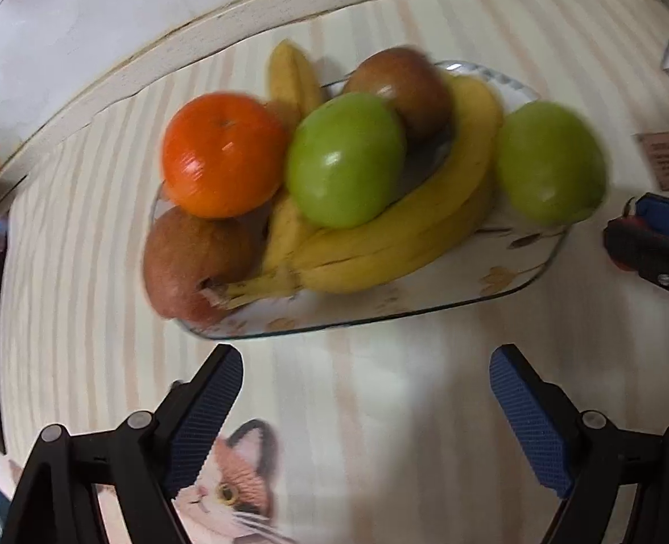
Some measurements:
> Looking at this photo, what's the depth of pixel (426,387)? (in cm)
Looks like 17.8 cm.
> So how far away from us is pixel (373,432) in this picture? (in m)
That's 0.180 m.
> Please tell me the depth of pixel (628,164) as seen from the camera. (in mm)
Pixel (628,164) sits about 167 mm away.
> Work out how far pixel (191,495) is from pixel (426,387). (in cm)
Best guess: 18.4 cm.
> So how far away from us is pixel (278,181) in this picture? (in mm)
158 mm, roughly.
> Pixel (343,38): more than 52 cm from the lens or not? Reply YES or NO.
NO
